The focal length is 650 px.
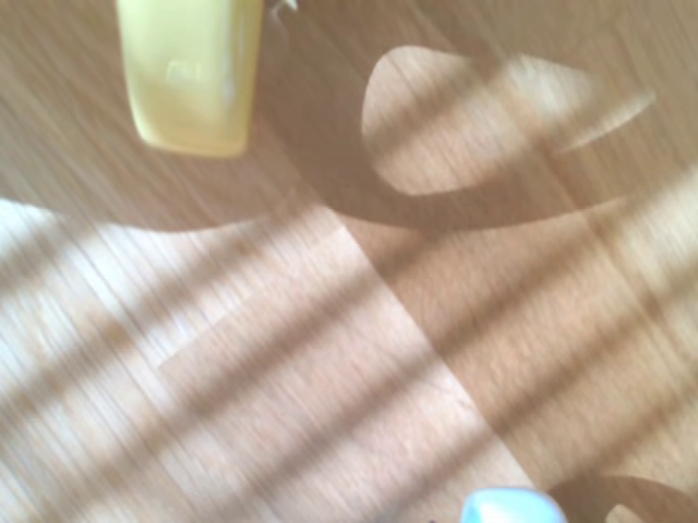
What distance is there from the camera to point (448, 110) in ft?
0.491

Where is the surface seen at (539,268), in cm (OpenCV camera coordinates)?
(4.3, 0.1, 15.6)

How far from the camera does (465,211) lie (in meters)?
0.152

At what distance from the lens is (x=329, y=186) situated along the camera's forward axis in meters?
0.147

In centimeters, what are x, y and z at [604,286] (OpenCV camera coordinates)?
(6.0, 0.5, 16.0)

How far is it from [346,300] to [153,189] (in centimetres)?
4.9

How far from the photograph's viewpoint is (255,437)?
148mm

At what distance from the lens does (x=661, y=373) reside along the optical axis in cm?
16.4

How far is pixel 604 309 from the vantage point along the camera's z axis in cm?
16.0

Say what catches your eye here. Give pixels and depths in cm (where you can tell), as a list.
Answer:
- yellow mug (190, 76): 9.5 cm
- mug cup (512, 506)

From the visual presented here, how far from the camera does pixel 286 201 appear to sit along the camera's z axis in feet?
0.476

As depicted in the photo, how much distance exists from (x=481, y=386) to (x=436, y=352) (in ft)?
0.046

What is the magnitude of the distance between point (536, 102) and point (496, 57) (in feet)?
0.046

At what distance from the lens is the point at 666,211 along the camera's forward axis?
0.528 feet

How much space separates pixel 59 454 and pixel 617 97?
150 mm
